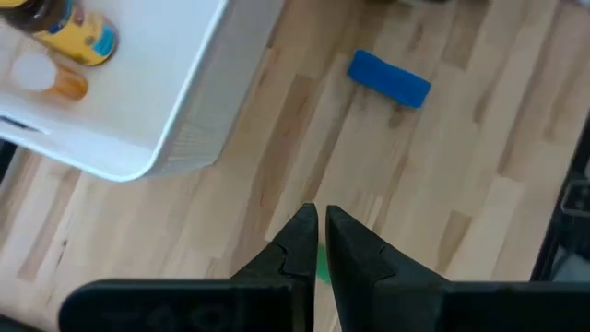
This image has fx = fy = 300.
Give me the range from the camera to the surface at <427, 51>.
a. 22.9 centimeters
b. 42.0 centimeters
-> b
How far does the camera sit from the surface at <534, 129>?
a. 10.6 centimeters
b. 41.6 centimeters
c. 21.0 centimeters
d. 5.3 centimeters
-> b
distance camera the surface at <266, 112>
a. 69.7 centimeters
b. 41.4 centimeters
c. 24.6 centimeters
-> b
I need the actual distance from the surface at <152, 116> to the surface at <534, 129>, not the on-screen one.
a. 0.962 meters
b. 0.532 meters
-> b
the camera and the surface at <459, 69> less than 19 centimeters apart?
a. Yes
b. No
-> b
